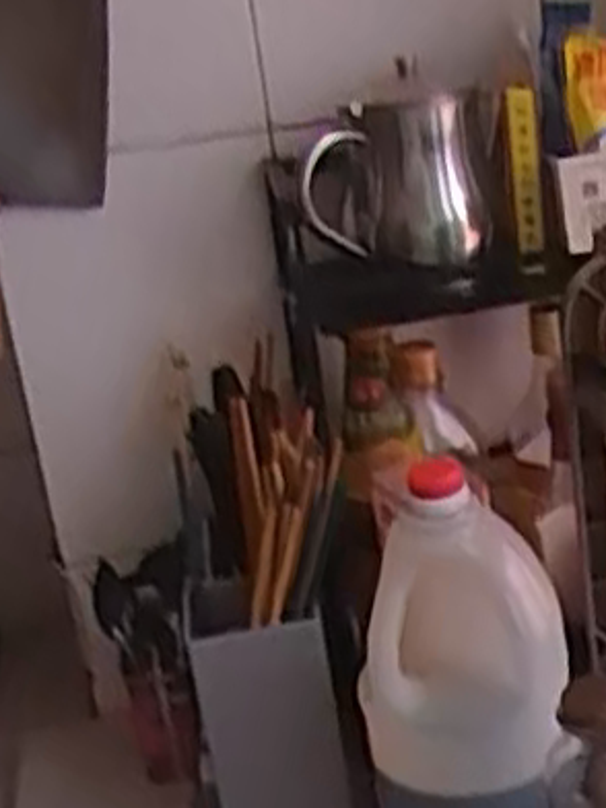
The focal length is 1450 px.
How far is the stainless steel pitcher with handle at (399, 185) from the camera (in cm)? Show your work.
Endpoints: (298, 188), (482, 189)
Real span ~ 11.5 cm
Span in pixels = sqrt((482 - 298)**2 + (189 - 188)**2) = 184 px
Depth = focal length * real span / span in pixels = 1450 * 11.5 / 184 = 90.6 cm
